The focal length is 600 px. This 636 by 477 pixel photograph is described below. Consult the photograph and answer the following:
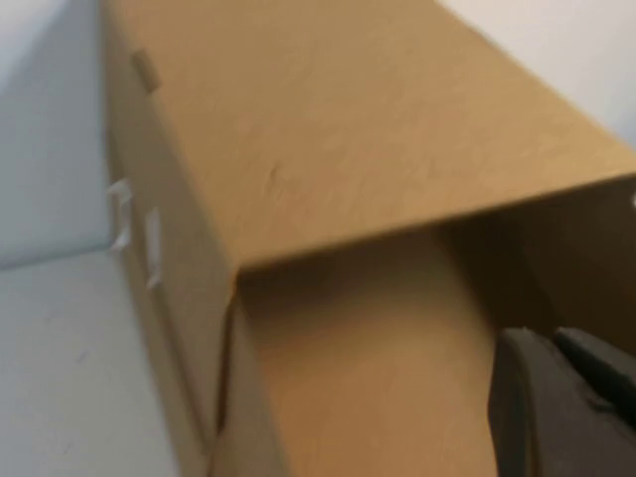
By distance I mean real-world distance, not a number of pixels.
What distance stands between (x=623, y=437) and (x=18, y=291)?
1.526ft

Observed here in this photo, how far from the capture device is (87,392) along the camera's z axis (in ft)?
1.341

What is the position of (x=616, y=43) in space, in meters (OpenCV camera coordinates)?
(0.271, -0.181, 0.547)

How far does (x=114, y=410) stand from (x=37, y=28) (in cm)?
24.2

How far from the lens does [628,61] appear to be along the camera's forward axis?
572mm

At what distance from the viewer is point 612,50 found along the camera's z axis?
551 mm

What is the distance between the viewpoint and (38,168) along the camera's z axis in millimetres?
408

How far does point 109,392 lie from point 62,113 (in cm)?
18.6

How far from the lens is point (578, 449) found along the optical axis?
0.071 meters

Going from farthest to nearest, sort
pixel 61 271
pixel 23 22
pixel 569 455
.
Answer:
pixel 61 271
pixel 23 22
pixel 569 455

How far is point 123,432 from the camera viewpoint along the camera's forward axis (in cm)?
39.2

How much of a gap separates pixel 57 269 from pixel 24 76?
0.167 m

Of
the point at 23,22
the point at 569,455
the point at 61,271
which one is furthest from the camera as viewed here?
the point at 61,271

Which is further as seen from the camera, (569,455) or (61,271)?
(61,271)

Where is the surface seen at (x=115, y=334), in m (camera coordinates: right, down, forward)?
(-0.144, 0.066, 0.442)

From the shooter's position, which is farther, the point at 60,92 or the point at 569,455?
the point at 60,92

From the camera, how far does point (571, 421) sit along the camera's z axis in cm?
7.5

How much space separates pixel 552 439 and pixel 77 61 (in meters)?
0.374

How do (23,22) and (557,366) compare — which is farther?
(23,22)

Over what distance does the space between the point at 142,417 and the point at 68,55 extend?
234 mm

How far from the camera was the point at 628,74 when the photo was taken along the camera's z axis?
0.584 meters

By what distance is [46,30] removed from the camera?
0.355 metres

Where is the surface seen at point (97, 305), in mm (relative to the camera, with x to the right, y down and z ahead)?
(-163, 46, 458)
